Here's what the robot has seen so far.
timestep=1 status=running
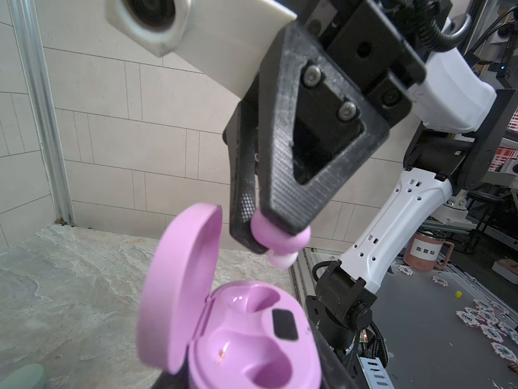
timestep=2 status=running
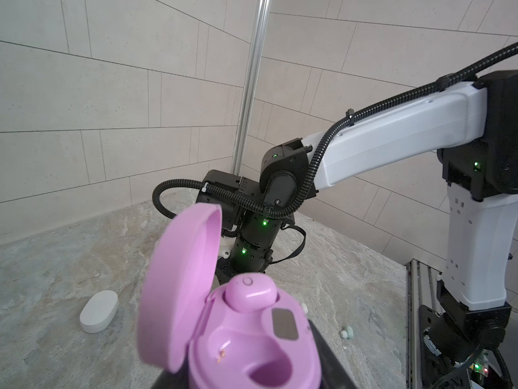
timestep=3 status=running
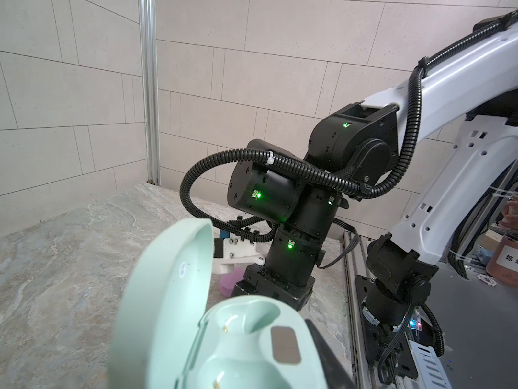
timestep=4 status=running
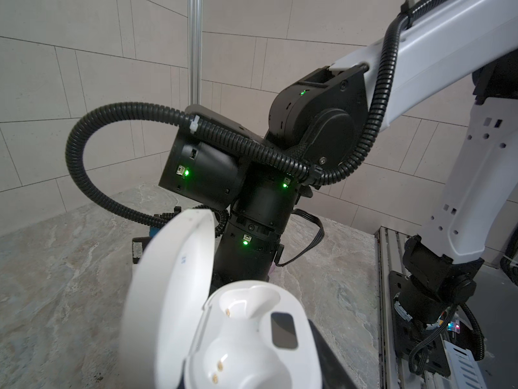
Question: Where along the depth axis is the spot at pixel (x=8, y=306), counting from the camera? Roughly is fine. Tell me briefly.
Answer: Around 0.30 meters.

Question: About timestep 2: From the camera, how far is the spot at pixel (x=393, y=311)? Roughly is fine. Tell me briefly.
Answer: Somewhere near 0.49 meters.

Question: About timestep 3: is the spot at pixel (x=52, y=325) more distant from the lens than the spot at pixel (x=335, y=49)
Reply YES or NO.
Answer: NO

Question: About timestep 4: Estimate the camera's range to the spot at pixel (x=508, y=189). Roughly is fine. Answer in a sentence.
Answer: The depth is 0.27 meters.

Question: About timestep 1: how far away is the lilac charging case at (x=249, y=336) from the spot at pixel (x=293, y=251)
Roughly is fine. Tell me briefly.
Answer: Roughly 0.03 meters in a straight line.

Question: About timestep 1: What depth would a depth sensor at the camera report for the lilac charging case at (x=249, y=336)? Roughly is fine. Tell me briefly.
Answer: Depth: 0.07 meters.

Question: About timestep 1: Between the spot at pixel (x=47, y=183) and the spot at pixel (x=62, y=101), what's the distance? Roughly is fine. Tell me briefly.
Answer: Somewhere around 0.23 meters.

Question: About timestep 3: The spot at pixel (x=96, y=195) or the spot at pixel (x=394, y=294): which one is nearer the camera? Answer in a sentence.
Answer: That would be the spot at pixel (x=394, y=294).

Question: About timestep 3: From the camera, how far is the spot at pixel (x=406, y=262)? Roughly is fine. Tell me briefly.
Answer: Around 0.34 meters.

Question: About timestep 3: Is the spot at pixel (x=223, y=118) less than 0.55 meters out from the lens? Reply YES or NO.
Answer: NO

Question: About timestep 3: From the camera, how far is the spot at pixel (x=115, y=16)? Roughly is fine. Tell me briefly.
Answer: 0.59 meters.

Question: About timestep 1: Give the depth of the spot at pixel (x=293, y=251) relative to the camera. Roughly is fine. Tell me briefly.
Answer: Estimated at 0.08 meters.

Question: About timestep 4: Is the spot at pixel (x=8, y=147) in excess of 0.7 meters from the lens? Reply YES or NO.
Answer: NO

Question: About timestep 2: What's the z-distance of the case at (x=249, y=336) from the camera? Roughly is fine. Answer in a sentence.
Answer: That's 0.07 meters.

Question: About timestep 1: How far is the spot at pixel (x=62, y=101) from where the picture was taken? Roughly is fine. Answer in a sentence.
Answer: It's roughly 0.57 meters from the lens.

